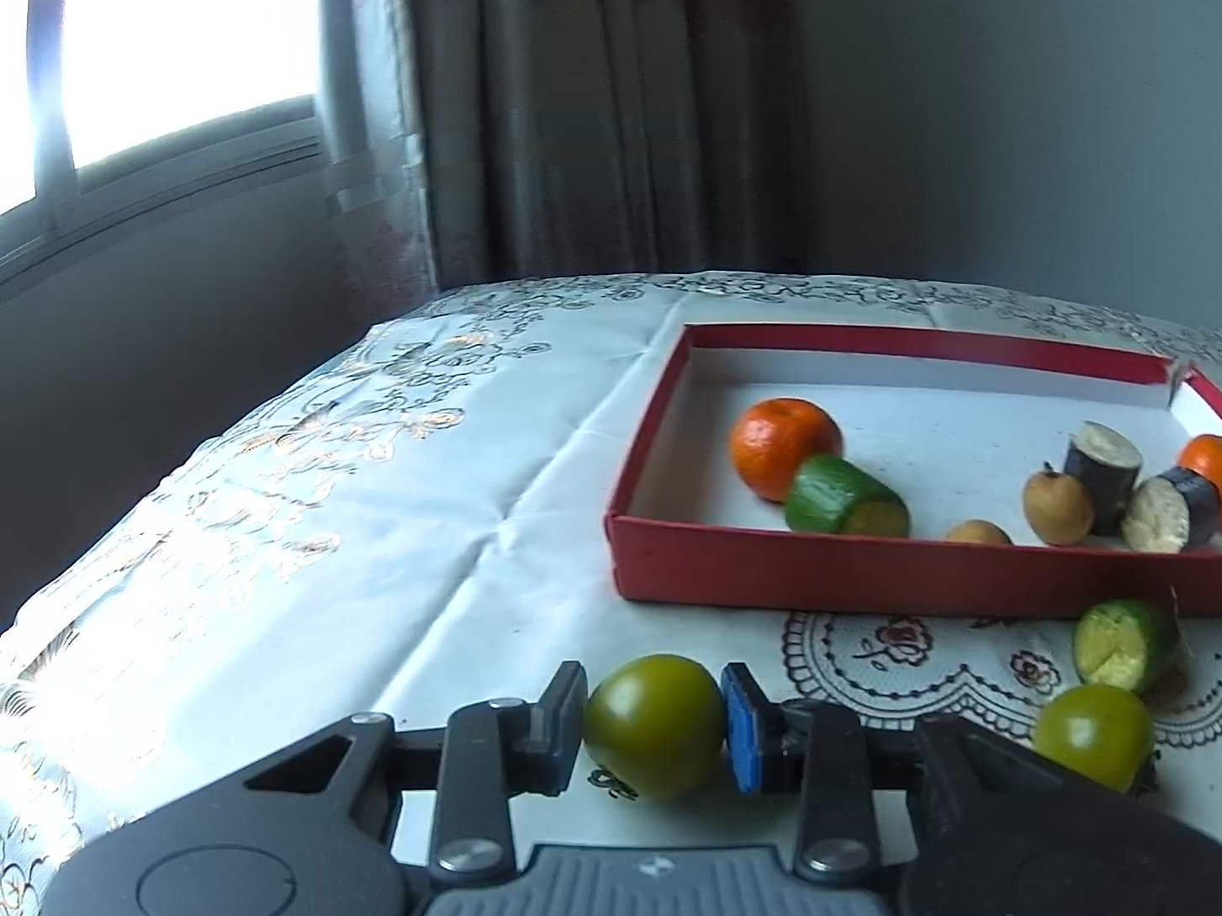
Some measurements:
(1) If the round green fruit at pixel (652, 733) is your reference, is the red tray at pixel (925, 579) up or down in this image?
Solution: Up
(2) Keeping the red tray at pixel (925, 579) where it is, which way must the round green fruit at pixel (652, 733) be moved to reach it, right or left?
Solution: Right
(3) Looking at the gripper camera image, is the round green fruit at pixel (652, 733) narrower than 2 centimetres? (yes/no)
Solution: No
